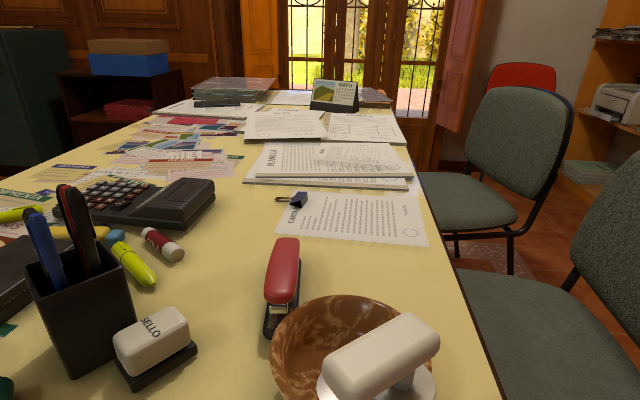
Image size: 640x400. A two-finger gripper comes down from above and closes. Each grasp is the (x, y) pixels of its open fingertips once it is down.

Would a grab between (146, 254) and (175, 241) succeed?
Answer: Yes

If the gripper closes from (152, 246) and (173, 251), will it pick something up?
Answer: No

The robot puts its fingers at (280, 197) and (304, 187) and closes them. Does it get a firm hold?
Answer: No

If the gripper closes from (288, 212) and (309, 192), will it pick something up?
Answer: Yes

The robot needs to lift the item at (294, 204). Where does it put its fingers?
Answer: [[288, 199], [311, 204]]

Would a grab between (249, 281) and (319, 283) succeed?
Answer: Yes

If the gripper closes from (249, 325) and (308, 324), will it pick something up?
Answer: No

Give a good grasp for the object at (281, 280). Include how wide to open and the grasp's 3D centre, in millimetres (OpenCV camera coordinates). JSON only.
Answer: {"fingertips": [[260, 279], [309, 280]], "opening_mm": 52, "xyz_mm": [-37, 84, 376]}

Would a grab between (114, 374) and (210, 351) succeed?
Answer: No

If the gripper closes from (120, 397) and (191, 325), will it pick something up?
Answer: Yes

